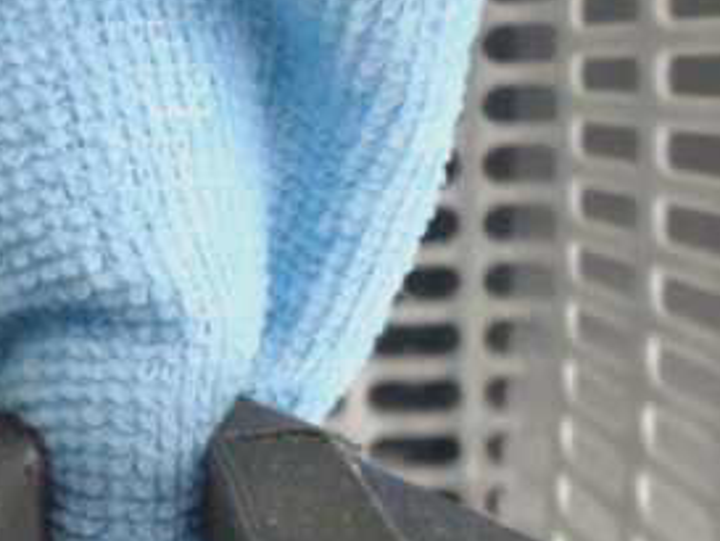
Input: Distance of the blue cloth at pixel (114, 122) from the lens, in cm? Just the number.
Output: 13.5
Input: Distance of point (586, 320) from the lens, in cm? Just the number.
Output: 37.9
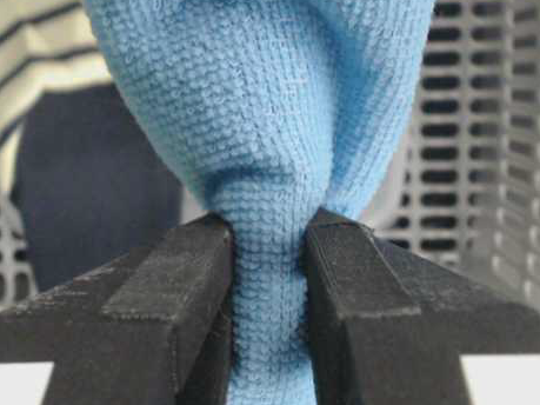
Input: Distance of the blue cloth at pixel (265, 85) from the lens, in cm? Just the number.
Output: 13.6
Input: Distance of point (491, 219) from the lens, in cm? Just the number.
Output: 43.9
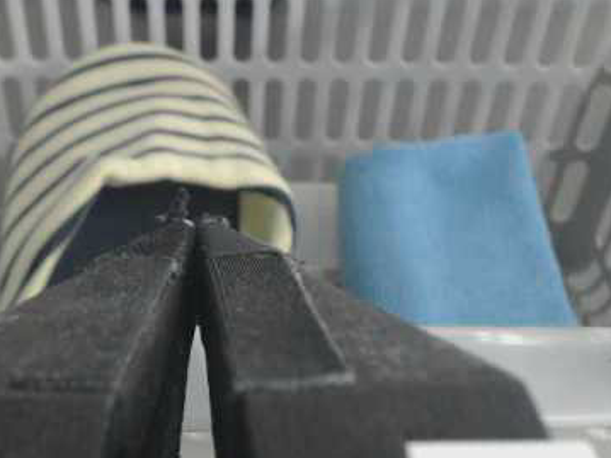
Input: Distance of point (492, 67) from the lens, in cm? Just the number.
Output: 52.7
Input: Distance of the striped roll at pixel (125, 147) from the lens, in cm? Just the number.
Output: 41.0
